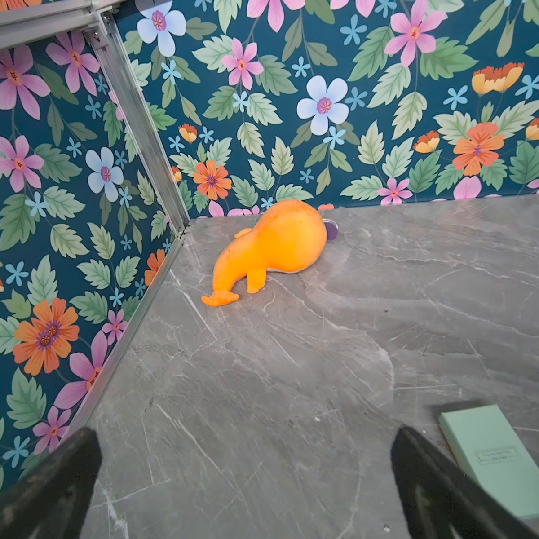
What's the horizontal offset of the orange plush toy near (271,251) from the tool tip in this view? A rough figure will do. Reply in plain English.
Best guess: 33 millimetres right.
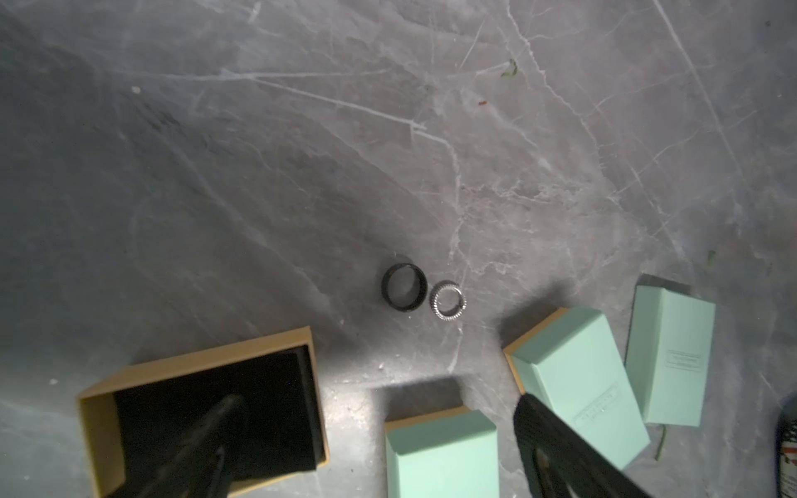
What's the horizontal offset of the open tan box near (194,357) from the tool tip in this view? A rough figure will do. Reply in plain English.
Best guess: 78 millimetres left.
